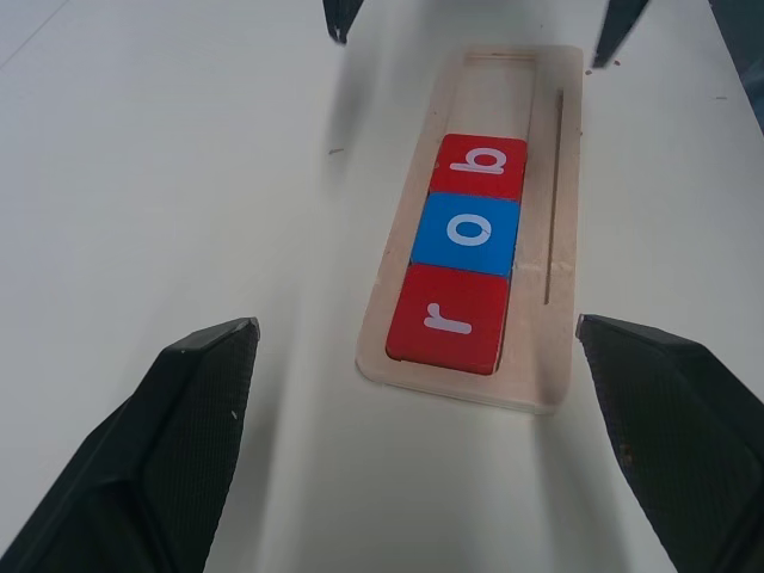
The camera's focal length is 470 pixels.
Which object is larger in real-world size, the blue block at <468, 232> or the pale wooden tray at <494, 90>?
a: the pale wooden tray
b: the blue block
Answer:
a
With the pale wooden tray at <494, 90> as the reference, is the blue block at <468, 232> down or up on screen?
a: down
b: up
Answer:
a
